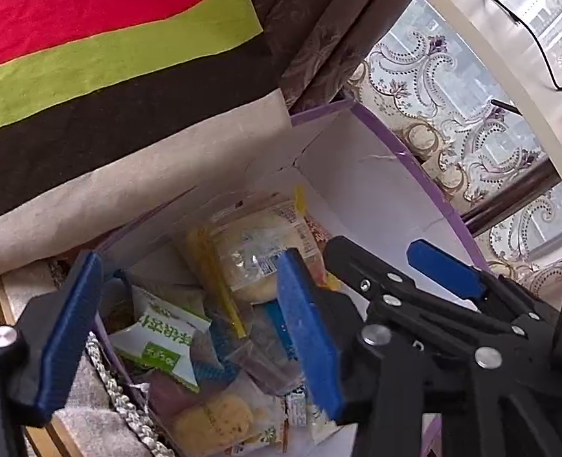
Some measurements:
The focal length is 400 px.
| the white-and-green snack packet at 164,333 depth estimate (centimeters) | 22.2 |
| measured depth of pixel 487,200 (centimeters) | 73.3 |
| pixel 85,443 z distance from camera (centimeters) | 11.2 |
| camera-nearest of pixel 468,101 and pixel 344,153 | pixel 344,153 |
